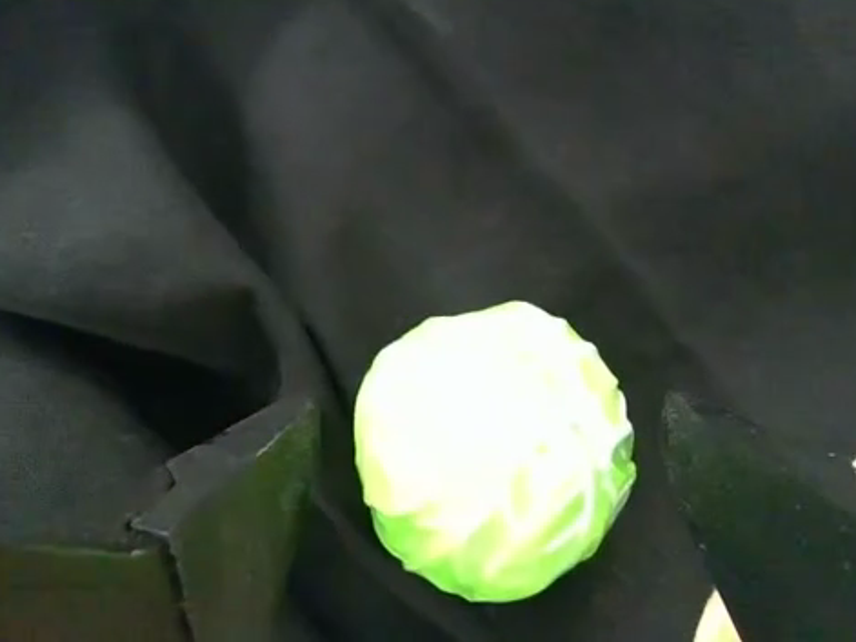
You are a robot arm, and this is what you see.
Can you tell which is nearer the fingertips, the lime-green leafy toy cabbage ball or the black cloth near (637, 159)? The lime-green leafy toy cabbage ball is the closer one.
